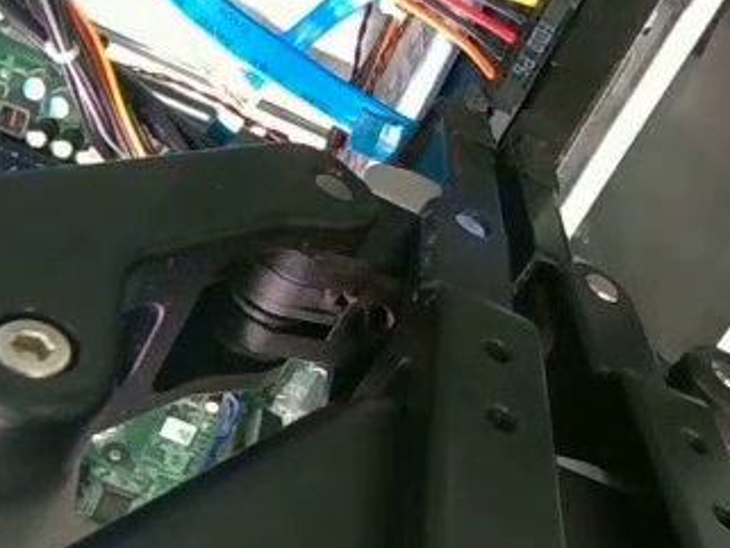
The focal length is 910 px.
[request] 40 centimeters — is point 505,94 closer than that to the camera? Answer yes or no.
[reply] yes
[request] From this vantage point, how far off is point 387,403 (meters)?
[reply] Close to 0.089 meters.
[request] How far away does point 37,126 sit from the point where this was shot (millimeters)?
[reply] The camera is 318 millimeters from point 37,126.
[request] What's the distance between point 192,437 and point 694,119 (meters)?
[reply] It's about 0.241 meters.
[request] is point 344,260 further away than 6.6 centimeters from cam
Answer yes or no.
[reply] yes
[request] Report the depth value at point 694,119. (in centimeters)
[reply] Roughly 27.7 centimeters from the viewpoint.
